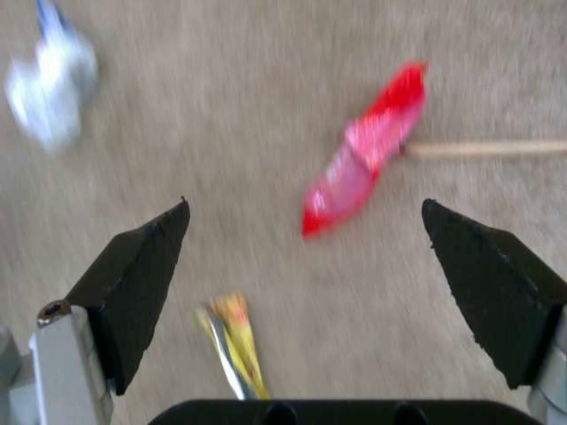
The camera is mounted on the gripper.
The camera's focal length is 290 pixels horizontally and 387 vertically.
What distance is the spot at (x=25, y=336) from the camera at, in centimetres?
29.8
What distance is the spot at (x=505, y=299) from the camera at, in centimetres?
8.1
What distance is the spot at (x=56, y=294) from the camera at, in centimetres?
30.6
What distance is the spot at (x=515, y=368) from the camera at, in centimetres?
7.8
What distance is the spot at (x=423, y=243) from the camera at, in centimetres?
31.5
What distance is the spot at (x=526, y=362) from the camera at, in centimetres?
7.5
